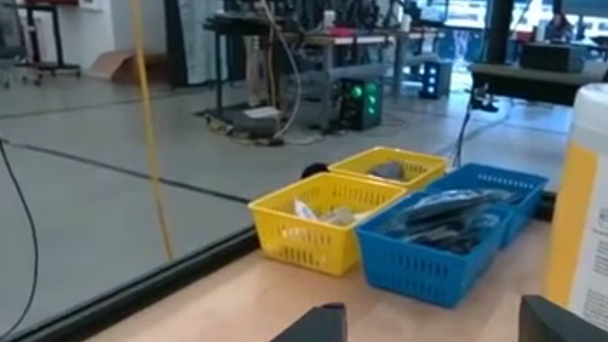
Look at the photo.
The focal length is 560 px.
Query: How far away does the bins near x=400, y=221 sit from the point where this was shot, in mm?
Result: 551 mm
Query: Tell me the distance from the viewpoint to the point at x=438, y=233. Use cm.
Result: 49.0 cm
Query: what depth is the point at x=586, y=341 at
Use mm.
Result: 78 mm
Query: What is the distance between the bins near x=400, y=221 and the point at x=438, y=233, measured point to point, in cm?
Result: 6.6 cm
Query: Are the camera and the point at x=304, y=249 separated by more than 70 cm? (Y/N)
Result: N
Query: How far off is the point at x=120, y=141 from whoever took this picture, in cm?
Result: 430.6 cm
